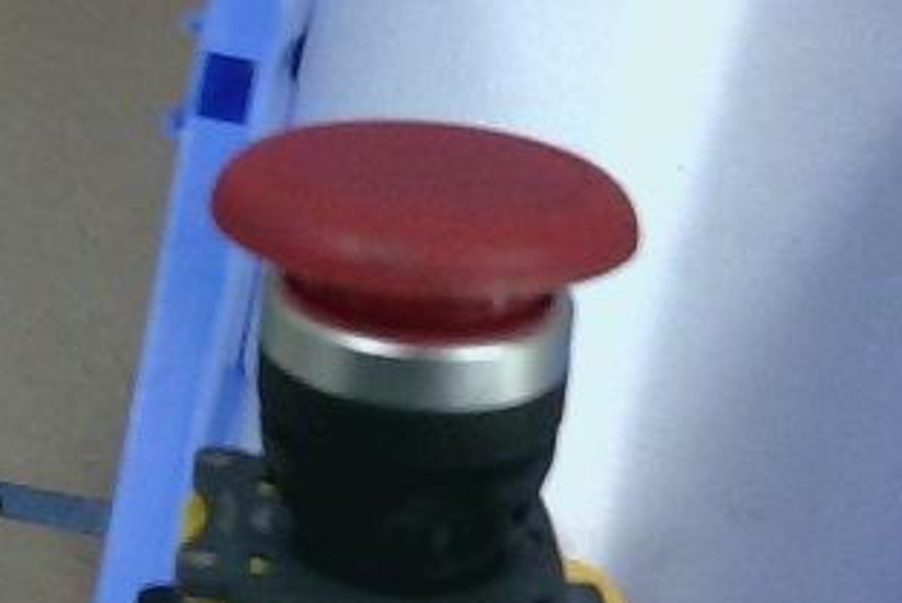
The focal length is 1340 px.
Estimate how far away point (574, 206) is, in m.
0.131
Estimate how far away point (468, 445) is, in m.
0.126
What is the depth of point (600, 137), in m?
0.309
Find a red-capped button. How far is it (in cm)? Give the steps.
Pixel: (413, 229)
Edge pixels: (226, 230), (635, 230)
Span in pixels = 635 - 226 = 409 px
Real span ≈ 4.0 cm
Depth = focal length * real span / span in pixels = 1340 * 4.0 / 409 = 13.1 cm
